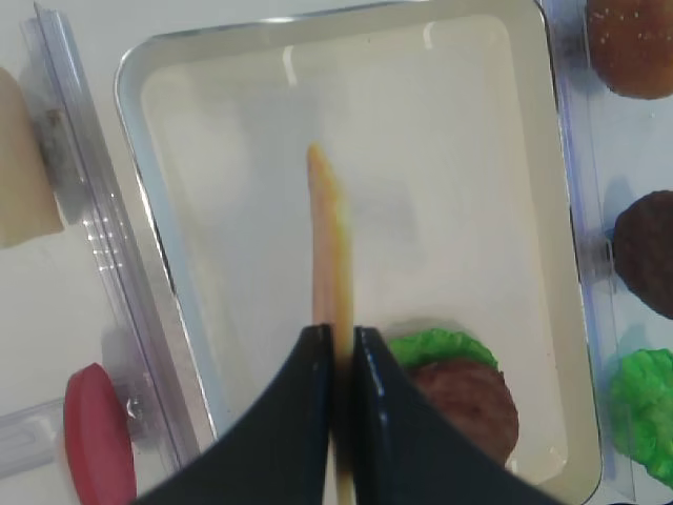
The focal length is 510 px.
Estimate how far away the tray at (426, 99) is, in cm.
32.7
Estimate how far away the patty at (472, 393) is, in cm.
32.6
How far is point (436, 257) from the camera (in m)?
0.341
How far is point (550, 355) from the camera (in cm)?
37.7
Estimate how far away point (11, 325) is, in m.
0.277
